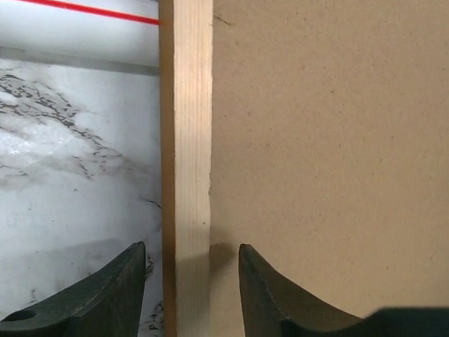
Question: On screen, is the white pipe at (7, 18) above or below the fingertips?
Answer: In the picture, the white pipe at (7, 18) is above the fingertips.

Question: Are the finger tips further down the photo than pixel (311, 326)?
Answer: No.

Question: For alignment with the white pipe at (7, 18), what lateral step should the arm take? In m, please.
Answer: From here, 0.063 m to the left.

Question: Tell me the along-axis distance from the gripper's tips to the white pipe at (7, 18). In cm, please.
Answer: 4.5 cm.

